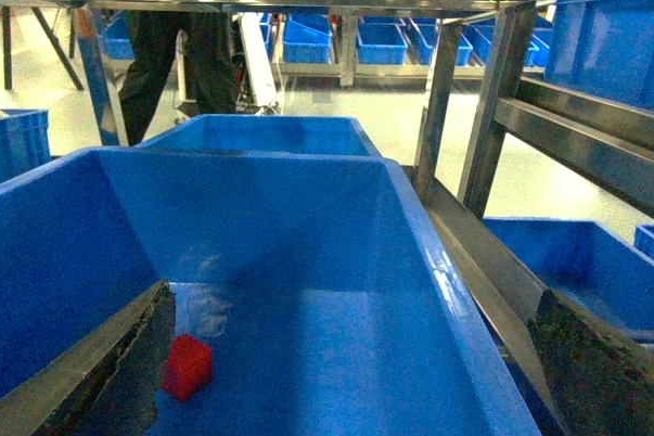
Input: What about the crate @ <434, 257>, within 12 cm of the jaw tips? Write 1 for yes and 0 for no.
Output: 0
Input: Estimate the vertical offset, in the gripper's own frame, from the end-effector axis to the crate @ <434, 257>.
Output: 9.7 cm down
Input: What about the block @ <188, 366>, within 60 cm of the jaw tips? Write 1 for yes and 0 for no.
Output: 1
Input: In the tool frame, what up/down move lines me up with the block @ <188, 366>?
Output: 22.9 cm down
